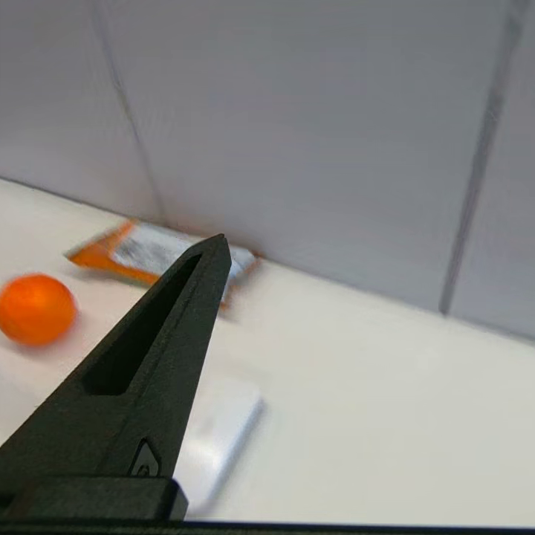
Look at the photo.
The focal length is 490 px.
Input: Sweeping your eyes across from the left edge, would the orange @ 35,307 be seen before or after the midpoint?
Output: before
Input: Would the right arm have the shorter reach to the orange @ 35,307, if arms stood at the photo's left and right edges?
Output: no
